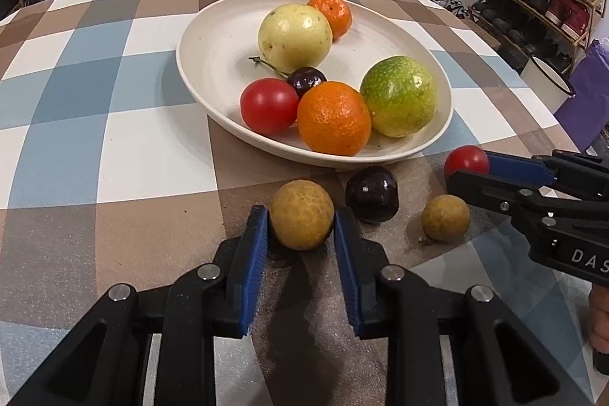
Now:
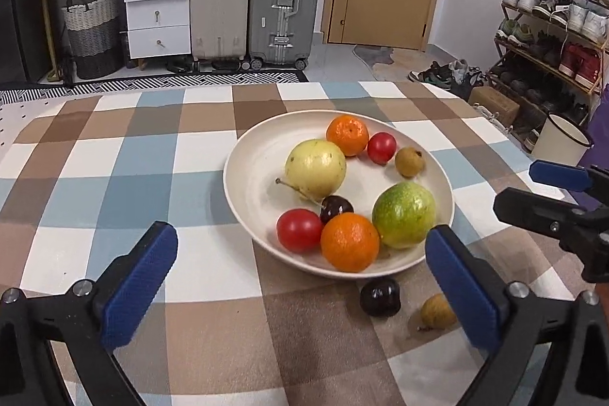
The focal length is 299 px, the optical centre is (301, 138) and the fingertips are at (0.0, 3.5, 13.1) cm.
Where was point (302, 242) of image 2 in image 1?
[273, 118]
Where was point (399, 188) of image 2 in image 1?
[395, 59]
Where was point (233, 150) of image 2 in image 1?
[192, 21]
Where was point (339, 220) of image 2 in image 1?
[322, 88]
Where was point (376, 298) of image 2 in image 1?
[368, 192]
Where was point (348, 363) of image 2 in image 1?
[330, 280]
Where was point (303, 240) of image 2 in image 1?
[274, 115]
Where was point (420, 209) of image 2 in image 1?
[421, 84]
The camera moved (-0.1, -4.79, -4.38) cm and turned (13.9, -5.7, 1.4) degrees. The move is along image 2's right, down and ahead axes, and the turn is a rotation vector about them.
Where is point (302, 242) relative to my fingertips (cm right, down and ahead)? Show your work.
In image 1: (273, 118)
Lens distortion: too large to triangulate
Depth by eye ≈ 21.6 cm
Right of the camera ≈ 0.1 cm
Down from the camera ≈ 7.8 cm
From the fingertips = (right, down, depth) − fingertips = (0.1, 7.8, 21.6) − (0.0, 3.5, 13.1) = (0.1, 4.3, 8.5) cm
Would closing now pinch that exact spot? no
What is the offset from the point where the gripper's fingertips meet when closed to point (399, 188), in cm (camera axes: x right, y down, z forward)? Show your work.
In image 1: (395, 59)
Lens distortion: too large to triangulate
Depth by eye ≈ 22.6 cm
Right of the camera ≈ 7.8 cm
Down from the camera ≈ 3.9 cm
From the fingertips = (right, down, depth) − fingertips = (7.8, 3.9, 22.6) − (0.0, 3.5, 13.1) = (7.8, 0.4, 9.5) cm
Would closing now pinch that exact spot? no
